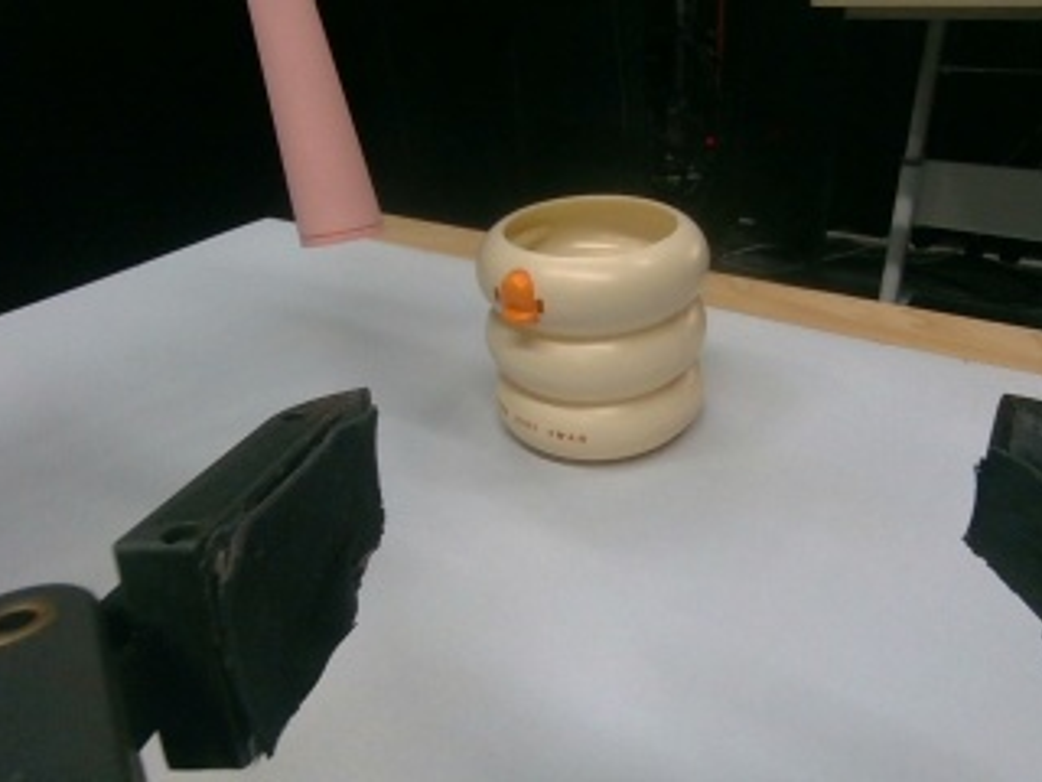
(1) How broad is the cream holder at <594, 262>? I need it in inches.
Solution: 3.8 in
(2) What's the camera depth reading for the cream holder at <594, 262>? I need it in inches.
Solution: 11.0 in
